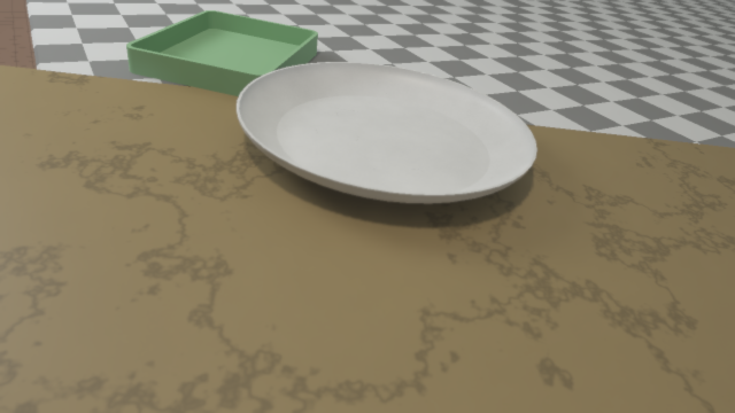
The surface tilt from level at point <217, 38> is 0 deg.
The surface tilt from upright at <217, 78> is 0 deg.
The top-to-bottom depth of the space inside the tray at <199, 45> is 13 mm.
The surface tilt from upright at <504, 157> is 64 deg.
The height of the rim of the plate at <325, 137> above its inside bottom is 14 mm.
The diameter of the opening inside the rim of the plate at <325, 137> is 152 mm.
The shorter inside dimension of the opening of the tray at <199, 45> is 86 mm.
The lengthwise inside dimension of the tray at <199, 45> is 106 mm.
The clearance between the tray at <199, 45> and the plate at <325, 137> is 5 mm.
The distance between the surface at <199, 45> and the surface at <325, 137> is 159 mm.
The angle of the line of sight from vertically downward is 56 deg.
